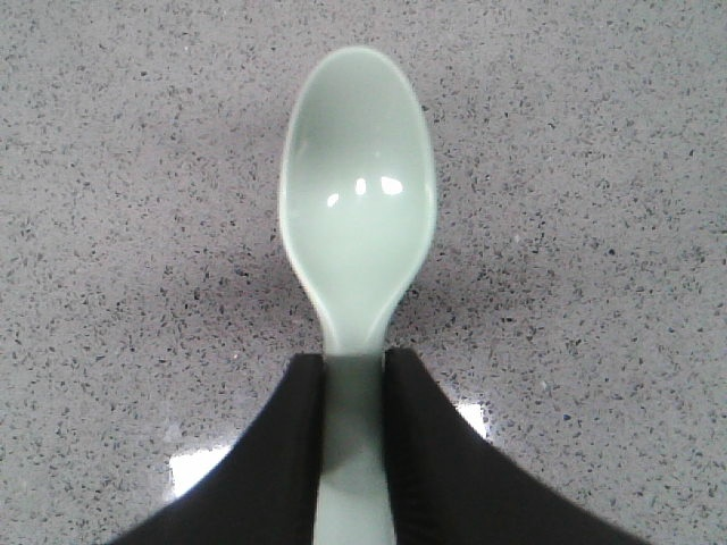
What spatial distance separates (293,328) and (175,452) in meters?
0.081

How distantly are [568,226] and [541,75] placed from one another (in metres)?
0.082

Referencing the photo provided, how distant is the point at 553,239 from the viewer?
289mm

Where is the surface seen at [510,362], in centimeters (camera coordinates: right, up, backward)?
(7.9, -5.7, -28.0)

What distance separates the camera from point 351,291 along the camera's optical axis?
0.418ft

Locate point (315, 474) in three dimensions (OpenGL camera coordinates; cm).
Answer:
(-0.6, -4.0, -10.0)

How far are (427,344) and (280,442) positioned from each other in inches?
8.10

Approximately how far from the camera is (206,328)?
0.281 metres

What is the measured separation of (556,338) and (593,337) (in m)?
0.018

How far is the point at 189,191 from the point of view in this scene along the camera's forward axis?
0.954ft

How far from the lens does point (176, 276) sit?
0.934 feet

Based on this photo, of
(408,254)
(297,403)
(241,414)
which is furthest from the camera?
(241,414)

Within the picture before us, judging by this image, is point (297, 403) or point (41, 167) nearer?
point (297, 403)

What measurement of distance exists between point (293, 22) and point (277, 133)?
0.206 feet

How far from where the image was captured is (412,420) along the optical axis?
89mm

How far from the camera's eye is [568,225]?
0.290 meters

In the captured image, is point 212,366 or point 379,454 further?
point 212,366

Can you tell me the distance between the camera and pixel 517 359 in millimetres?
281

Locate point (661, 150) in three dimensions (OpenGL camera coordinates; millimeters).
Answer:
(162, 51, -295)

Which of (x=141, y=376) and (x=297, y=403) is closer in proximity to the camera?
(x=297, y=403)

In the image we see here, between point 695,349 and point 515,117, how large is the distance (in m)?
0.147

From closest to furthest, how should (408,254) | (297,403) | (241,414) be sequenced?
(297,403) < (408,254) < (241,414)

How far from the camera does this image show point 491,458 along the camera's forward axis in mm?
79
